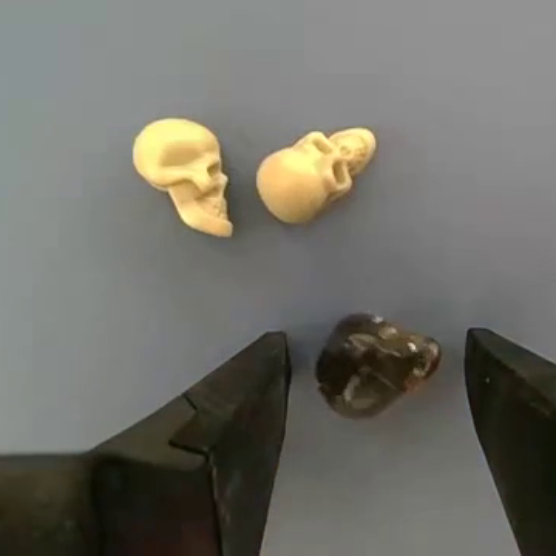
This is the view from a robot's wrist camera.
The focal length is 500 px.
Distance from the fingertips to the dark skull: 1.0 cm.
